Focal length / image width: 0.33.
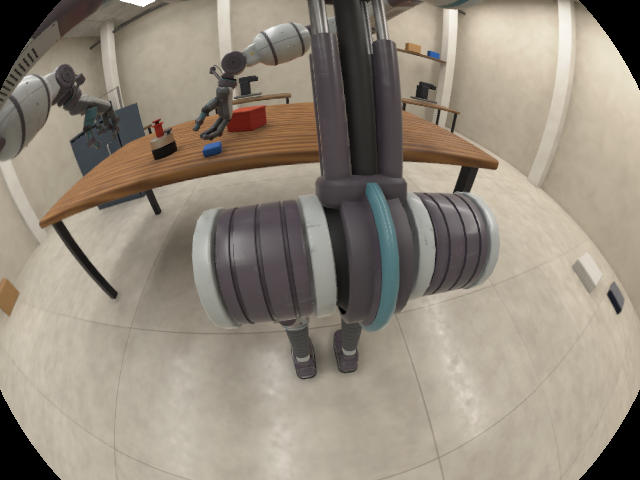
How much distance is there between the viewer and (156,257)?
1317 millimetres

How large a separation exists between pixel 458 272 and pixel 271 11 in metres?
6.133

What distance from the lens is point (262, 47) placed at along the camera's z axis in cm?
43.1

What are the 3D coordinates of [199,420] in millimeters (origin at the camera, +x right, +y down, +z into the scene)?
(-540, 809, 599)

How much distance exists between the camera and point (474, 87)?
3432 mm

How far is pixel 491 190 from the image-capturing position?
2.120 m

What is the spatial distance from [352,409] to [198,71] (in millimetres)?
6512

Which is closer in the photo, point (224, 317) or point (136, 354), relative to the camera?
point (224, 317)

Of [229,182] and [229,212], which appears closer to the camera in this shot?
[229,212]

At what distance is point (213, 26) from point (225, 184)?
15.802ft

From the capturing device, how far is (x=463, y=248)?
15.3 cm

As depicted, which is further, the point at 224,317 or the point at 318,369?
the point at 318,369

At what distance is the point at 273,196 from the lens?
1869mm

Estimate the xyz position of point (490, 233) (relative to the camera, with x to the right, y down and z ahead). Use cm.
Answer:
(15.8, -0.6, 15.4)

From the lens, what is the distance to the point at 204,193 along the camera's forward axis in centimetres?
197.7

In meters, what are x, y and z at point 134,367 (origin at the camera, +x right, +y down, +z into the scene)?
(-1.034, 0.710, 0.708)

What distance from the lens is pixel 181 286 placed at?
1.143m

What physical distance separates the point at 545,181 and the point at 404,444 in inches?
189.52

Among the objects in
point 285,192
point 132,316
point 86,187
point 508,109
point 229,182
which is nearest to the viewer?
point 86,187

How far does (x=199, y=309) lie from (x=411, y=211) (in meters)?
1.235

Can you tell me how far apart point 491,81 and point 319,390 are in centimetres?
632.1

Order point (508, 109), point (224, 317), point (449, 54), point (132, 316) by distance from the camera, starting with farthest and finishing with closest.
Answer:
point (449, 54), point (508, 109), point (132, 316), point (224, 317)

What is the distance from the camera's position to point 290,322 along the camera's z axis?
0.972 feet
